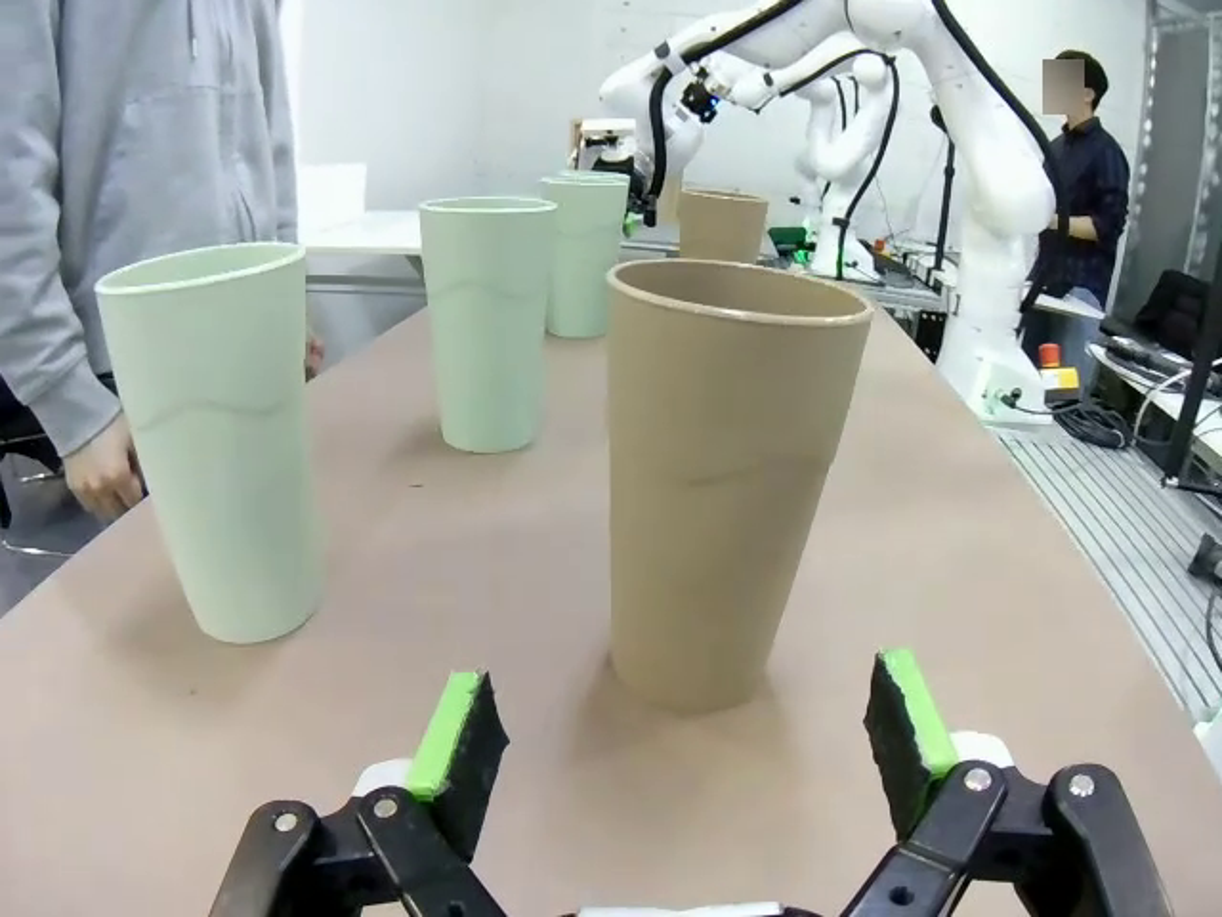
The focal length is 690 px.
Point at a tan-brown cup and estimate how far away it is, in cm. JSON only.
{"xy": [732, 358], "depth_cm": 18.6}
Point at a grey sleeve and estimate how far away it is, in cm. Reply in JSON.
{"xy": [44, 362], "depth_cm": 46.1}
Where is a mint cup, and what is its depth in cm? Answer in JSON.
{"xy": [205, 323], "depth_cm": 20.3}
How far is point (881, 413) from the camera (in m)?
0.572
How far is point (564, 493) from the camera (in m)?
0.411
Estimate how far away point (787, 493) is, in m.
0.215
